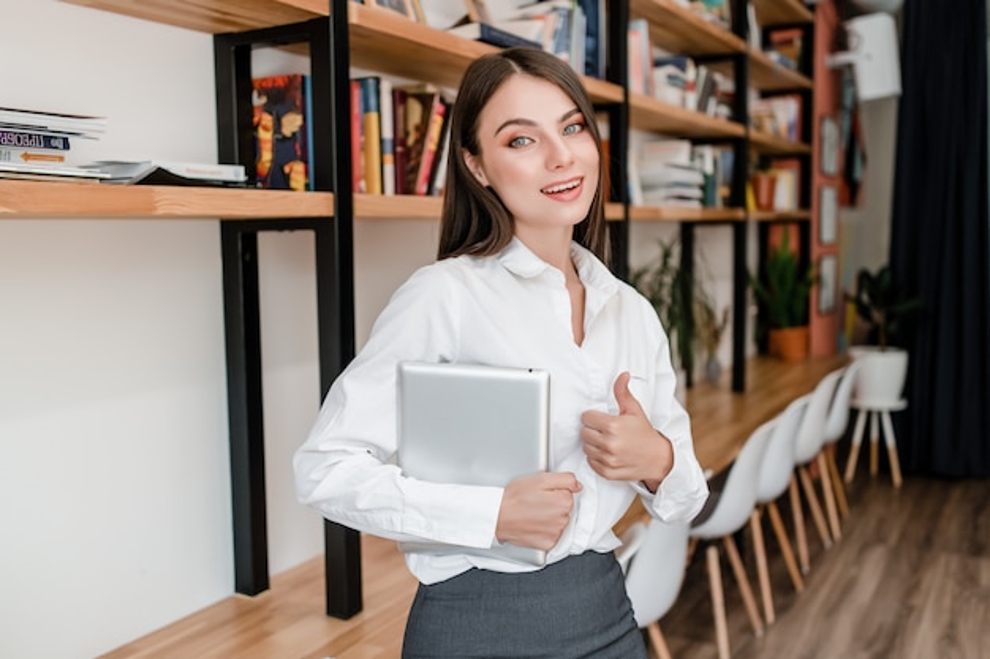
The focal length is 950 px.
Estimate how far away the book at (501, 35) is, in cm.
221.2
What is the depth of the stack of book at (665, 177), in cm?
358.8
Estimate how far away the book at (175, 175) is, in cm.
142.0
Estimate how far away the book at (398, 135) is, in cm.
206.1
